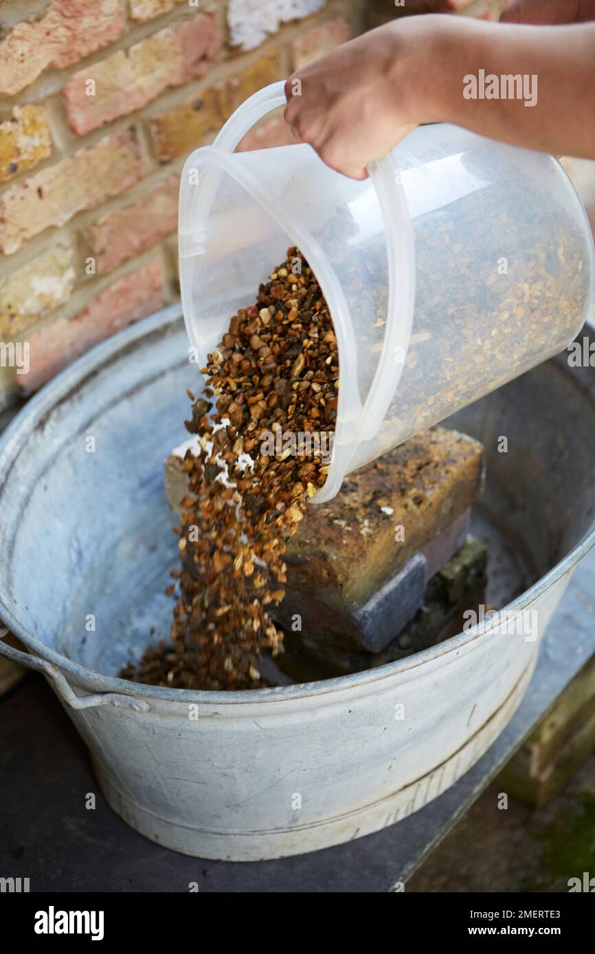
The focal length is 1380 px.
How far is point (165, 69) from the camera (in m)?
1.46
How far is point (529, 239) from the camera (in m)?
1.17
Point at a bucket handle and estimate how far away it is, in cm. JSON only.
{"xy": [394, 252], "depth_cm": 107.1}
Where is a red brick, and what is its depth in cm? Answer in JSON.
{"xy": [141, 73], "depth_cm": 143.0}
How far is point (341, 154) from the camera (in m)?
1.05
